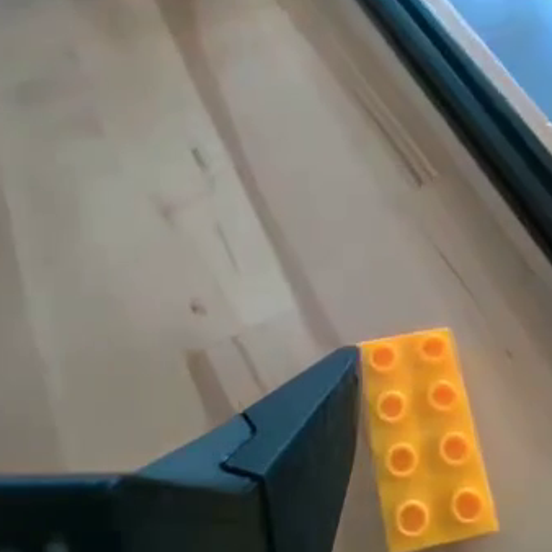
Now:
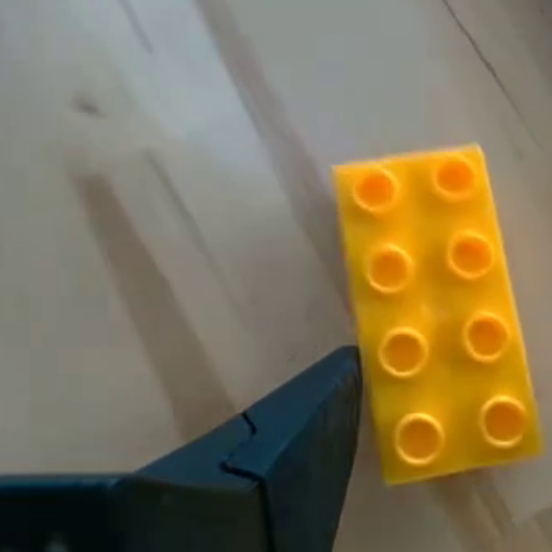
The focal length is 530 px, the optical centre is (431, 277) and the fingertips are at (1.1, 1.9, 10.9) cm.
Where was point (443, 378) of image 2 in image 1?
[428, 476]
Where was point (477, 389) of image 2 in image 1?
[450, 483]
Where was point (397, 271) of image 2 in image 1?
[397, 407]
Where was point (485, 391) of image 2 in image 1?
[456, 485]
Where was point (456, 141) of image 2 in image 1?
[434, 326]
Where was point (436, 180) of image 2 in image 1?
[422, 349]
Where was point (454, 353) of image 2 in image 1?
[435, 459]
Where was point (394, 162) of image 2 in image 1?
[394, 339]
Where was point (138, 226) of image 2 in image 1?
[224, 384]
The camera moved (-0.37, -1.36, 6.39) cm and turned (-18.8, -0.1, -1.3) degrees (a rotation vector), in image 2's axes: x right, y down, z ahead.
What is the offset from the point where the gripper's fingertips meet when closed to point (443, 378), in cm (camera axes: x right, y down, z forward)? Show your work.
In image 1: (428, 476)
Lens distortion: small
Without the rotation = (428, 476) rotated by (18.8, 0.1, 1.3) degrees = (427, 293)
Disparity in y = 293 - 378 = -85 px
Pixels from centre = 293 - 277 = 16 px
Depth = (focal length · move down - pixels from centre · move ahead) / disparity = (530 · (-1.36) - 16 · 6.39) / (-85) = (-720.8 - 102.24) / (-85) = -823.04 / (-85) = 9.7 cm
Right of the camera = (x - centre x) · depth / focal length = (443 - 431) · 9.7 / 530 = 0.2 cm
Down from the camera = (y - centre y) · depth / focal length = (378 - 277) · 9.7 / 530 = 1.8 cm
From the fingertips = (right, down, depth) - fingertips = (0.2, 1.8, 9.7) - (1.1, 1.9, 10.9) = (-0.9, -0.1, -1.2) cm
Between the fingers? yes
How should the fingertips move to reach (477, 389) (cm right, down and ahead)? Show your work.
In image 1: (450, 483)
Lens distortion: small
Without the rotation = (450, 483) rotated by (18.8, 0.1, 1.3) degrees = (447, 300)
Disparity in y = 300 - 389 = -89 px
Pixels from centre = 300 - 277 = 23 px
Depth = (focal length · move down - pixels from centre · move ahead) / disparity = (530 · (-1.36) - 23 · 6.39) / (-89) = (-720.8 - 146.97) / (-89) = -867.77 / (-89) = 9.8 cm
Right of the camera = (x - centre x) · depth / focal length = (477 - 431) · 9.8 / 530 = 0.9 cm
Down from the camera = (y - centre y) · depth / focal length = (389 - 277) · 9.8 / 530 = 2.1 cm
From the fingertips = (right, down, depth) - fingertips = (0.9, 2.1, 9.8) - (1.1, 1.9, 10.9) = (-0.2, 0.2, -1.1) cm
Between the fingers? yes
